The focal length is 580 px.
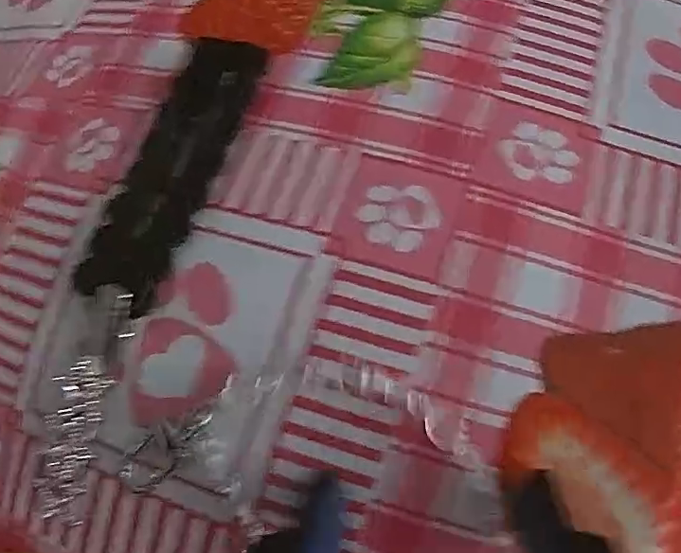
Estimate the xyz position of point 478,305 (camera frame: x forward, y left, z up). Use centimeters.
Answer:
(13.4, -3.2, -0.7)

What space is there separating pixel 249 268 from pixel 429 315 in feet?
0.152

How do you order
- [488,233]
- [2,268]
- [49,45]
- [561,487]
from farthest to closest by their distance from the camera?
[49,45] → [2,268] → [488,233] → [561,487]

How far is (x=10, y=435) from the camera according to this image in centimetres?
14.3

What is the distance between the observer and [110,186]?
16.2 cm

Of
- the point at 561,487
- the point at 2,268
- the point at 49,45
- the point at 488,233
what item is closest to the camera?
the point at 561,487

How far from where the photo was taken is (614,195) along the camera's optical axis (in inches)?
5.43

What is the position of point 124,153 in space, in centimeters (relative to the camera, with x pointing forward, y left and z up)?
(16.4, 6.5, 3.7)

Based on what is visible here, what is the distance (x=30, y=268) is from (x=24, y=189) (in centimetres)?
2.9

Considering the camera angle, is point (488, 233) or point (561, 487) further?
point (488, 233)

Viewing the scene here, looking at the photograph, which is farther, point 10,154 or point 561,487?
point 10,154

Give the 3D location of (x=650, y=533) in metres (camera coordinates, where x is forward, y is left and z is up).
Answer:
(0.110, -0.069, -0.058)

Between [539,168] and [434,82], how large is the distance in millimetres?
39

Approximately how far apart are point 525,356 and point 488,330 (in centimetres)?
1.1

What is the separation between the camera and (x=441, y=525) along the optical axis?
11.9 cm

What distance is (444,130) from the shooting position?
0.495 feet

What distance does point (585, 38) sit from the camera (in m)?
0.156

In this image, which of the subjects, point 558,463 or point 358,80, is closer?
point 558,463

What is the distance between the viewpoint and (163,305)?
0.481 feet

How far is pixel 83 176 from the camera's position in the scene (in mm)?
165

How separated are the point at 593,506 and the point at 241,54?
14.8cm

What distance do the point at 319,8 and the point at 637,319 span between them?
13.2cm

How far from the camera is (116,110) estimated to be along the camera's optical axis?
6.73 inches
